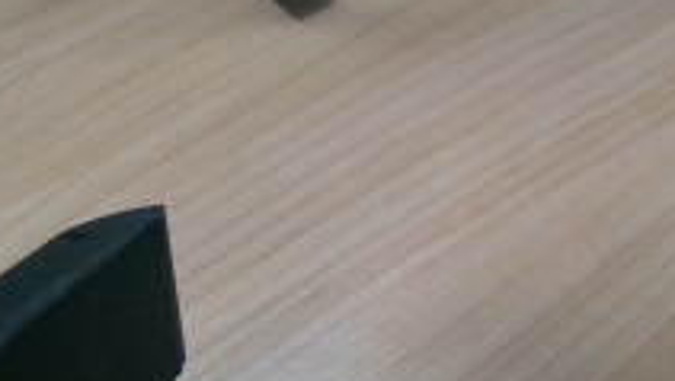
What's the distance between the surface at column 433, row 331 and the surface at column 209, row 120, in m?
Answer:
about 0.115 m
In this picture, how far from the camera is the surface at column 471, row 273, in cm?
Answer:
about 18.3 cm
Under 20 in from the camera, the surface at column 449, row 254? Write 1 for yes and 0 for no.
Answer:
1
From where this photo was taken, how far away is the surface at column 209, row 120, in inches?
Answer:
about 9.7 in
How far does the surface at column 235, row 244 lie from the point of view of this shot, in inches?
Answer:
about 8.2 in
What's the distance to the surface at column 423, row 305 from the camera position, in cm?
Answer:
about 18.0 cm
